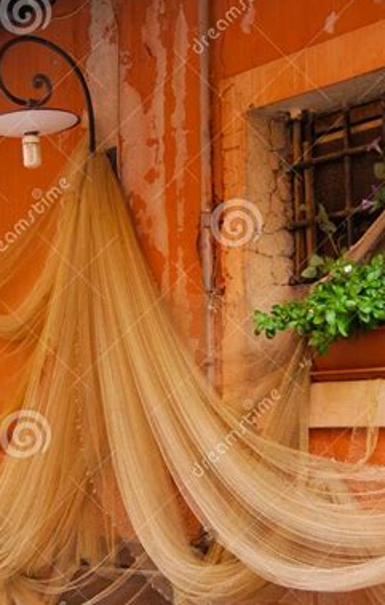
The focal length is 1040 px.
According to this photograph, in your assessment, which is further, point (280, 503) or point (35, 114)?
point (35, 114)

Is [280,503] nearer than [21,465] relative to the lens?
Yes

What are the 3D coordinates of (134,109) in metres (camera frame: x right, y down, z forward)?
(-0.28, -0.93, 5.00)

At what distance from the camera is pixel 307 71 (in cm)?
416

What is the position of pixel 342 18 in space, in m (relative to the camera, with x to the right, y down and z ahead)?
(0.57, -1.08, 4.05)

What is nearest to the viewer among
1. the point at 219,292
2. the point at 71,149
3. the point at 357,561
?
the point at 357,561

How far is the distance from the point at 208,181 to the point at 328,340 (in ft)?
3.56

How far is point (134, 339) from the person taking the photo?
4.46 m

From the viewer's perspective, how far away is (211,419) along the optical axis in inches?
159

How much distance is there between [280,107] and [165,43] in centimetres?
78

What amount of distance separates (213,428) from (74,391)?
102cm

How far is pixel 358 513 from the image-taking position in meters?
3.44

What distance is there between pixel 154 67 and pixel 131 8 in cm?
38

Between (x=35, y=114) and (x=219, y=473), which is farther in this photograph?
(x=35, y=114)

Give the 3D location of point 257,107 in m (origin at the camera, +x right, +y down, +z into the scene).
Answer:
(0.27, -0.81, 4.39)

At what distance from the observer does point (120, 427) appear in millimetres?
4397

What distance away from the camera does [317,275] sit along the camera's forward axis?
4.23 m

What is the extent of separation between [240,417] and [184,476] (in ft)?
1.05

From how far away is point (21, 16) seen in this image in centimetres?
567

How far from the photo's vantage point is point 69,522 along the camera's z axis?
4856mm

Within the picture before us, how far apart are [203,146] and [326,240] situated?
70 cm

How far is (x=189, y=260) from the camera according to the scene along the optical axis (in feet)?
15.1

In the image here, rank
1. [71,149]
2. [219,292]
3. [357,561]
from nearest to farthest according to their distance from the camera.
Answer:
[357,561]
[219,292]
[71,149]
